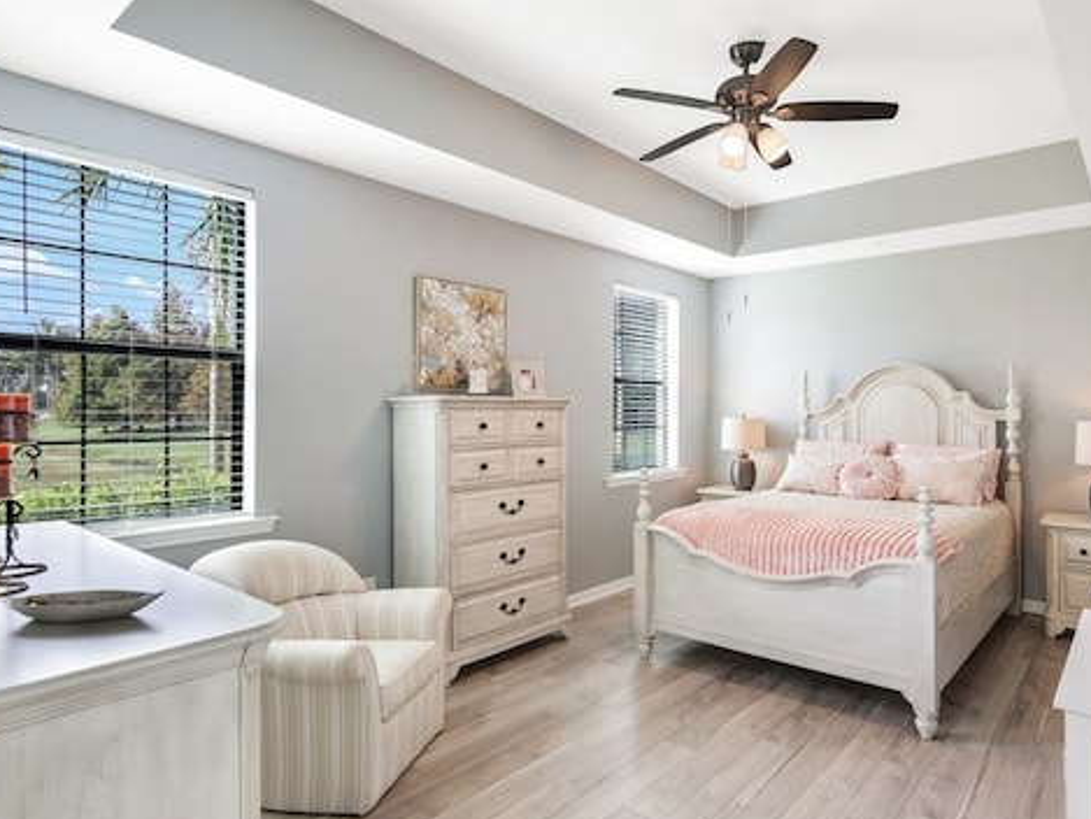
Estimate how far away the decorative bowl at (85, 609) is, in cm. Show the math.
Edge pixels: (10, 607), (161, 596)
Real span ~ 25.7 cm
Span in the image = sqrt((161 - 10)**2 + (607 - 596)**2) = 151 px
Focal length ~ 670 px
Depth = focal length * real span / span in the image = 670 * 25.7 / 151 = 114.0 cm
